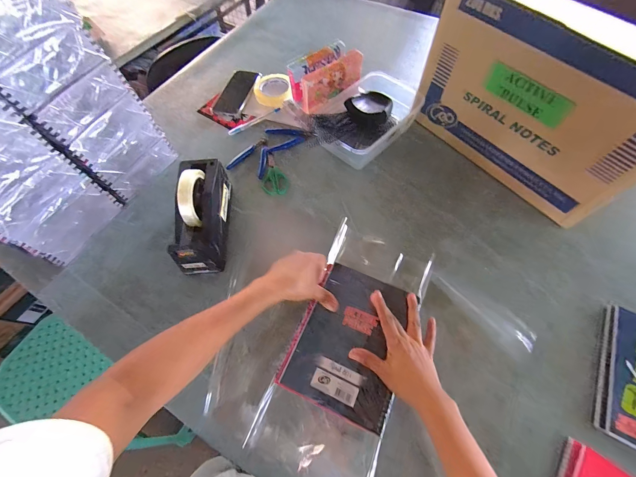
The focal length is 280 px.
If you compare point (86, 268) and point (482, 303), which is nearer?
point (482, 303)

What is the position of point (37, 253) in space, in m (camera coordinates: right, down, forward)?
(-0.507, 0.027, 0.507)

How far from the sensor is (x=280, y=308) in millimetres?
510

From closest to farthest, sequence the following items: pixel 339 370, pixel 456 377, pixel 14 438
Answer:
pixel 14 438
pixel 339 370
pixel 456 377

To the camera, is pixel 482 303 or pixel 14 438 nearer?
pixel 14 438

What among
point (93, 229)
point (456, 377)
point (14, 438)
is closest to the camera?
point (14, 438)

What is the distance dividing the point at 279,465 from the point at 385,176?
0.544m

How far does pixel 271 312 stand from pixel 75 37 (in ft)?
1.780

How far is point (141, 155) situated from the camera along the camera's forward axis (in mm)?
595

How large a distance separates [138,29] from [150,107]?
835 mm

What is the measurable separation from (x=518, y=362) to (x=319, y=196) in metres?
0.445

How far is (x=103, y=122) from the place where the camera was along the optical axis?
503 mm

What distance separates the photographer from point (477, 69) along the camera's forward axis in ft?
1.702

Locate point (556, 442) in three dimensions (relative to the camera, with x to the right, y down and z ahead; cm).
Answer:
(33.6, 28.8, 40.0)

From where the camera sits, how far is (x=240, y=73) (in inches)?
30.74

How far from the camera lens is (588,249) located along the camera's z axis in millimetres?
525

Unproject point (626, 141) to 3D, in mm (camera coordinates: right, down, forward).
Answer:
(435, -138, 398)

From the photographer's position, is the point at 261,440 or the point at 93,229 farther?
the point at 93,229

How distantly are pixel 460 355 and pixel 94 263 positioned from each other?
0.679m

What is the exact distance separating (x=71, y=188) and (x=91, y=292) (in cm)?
19.4

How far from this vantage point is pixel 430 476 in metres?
0.407

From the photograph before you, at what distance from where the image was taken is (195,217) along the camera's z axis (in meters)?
0.485

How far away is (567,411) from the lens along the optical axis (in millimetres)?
411
